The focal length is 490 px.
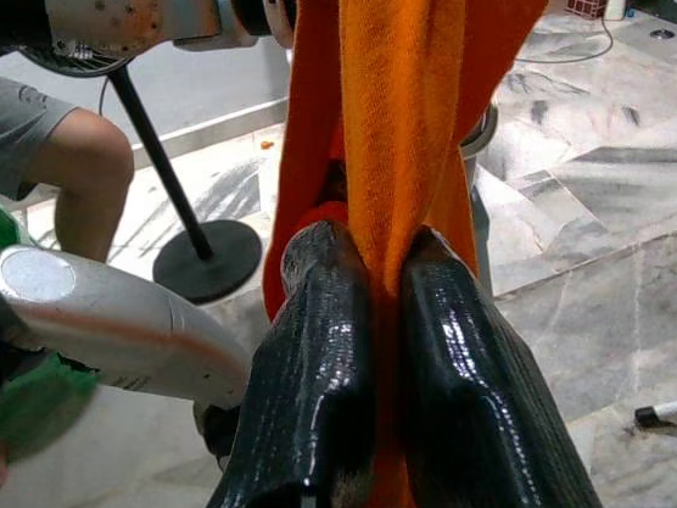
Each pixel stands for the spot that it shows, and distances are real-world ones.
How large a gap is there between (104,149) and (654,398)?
105.3 cm

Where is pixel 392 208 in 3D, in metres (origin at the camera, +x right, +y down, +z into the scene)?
(0.009, -0.007, 0.078)

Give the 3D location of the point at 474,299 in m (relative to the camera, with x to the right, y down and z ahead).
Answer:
(0.018, 0.006, 0.066)

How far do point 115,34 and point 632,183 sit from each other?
129.9 cm

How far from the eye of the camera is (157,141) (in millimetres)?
1062

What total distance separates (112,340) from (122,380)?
54mm

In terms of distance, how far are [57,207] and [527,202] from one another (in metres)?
1.059

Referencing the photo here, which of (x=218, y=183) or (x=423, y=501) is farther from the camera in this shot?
(x=218, y=183)

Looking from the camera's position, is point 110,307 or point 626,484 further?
point 626,484

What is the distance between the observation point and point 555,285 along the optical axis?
1.068m

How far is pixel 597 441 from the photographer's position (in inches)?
33.49

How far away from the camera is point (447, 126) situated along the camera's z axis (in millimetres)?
82

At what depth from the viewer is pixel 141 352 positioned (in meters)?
0.423

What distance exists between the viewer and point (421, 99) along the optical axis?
0.262ft

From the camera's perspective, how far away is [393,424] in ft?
0.232

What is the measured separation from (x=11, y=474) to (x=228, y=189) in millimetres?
885

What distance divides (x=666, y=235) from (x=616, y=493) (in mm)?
603

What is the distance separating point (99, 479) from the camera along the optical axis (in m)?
0.943

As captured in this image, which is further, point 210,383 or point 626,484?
point 626,484

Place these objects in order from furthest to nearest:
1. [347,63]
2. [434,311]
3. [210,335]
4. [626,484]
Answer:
[626,484], [210,335], [347,63], [434,311]

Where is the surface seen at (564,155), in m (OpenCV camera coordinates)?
(0.626, -0.274, 1.359)

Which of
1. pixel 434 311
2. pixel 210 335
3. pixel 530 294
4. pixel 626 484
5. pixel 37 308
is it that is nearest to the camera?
pixel 434 311

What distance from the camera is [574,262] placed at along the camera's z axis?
1100 millimetres
